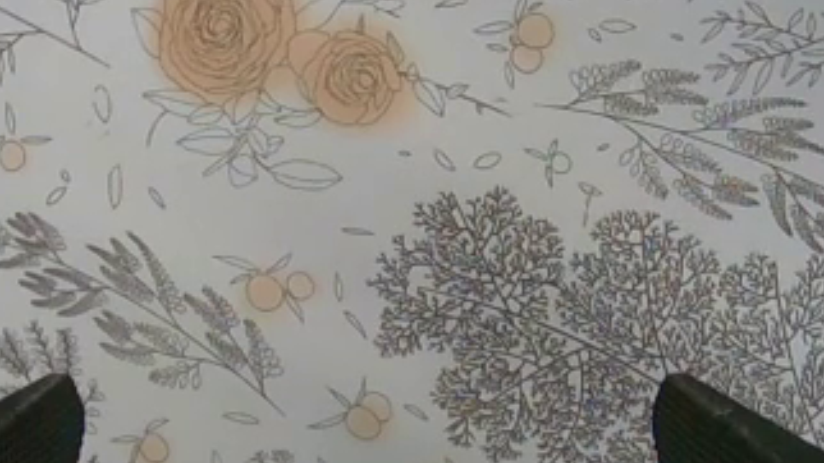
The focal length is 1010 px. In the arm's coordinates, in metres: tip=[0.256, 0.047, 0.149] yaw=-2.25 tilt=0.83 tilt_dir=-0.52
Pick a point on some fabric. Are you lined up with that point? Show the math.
Fabric: at (364, 52)
Going straight down, the gripper lands at: (457, 306)
Offset right in the picture ≈ -0.027 m
Offset up in the picture ≈ 0.071 m
Picture right, in the arm's axes = (cos(yaw), sin(yaw)) = (cos(-2.25), sin(-2.25)) = (-0.628, -0.778)
Picture up, in the arm's axes = (-sin(yaw), cos(yaw)) = (0.778, -0.628)
Move = offset right · picture right + offset up · picture up = -0.027 · (-0.628, -0.778) + 0.071 · (0.778, -0.628) = (0.072, -0.024) m
Target = tip + move = (0.256, 0.047) + (0.072, -0.024) = (0.328, 0.023) m
Distance to move = √(0.072² + (-0.024)²) = 0.076 m
Lined up (within 0.02 m)? 0.076 ≥ 0.02, so no
